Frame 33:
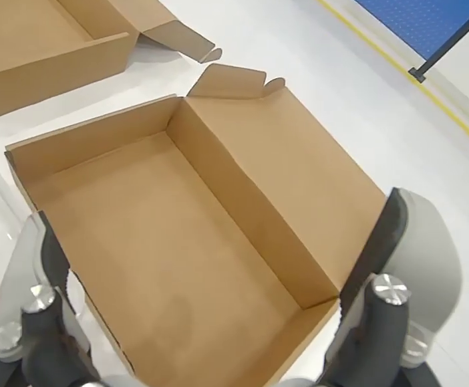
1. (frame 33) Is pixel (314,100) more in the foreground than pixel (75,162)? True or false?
False.
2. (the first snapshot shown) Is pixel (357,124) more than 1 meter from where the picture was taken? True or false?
True.
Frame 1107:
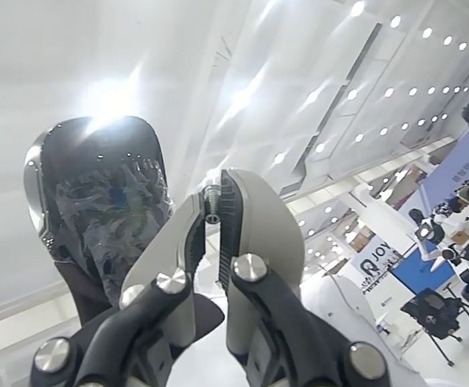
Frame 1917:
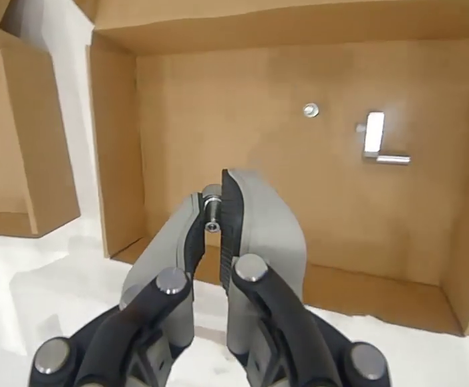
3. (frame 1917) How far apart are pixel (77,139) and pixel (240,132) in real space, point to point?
0.21 meters.
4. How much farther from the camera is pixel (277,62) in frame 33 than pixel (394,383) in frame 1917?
1.73 meters.
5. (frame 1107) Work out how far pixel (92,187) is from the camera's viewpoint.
0.32 meters.
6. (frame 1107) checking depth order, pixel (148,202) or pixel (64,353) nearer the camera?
Pixel (64,353).
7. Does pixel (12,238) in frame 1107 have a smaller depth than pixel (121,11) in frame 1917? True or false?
False.
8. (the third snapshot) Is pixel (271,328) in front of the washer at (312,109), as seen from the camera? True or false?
True.
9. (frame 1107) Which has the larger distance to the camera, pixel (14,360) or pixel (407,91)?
Pixel (407,91).
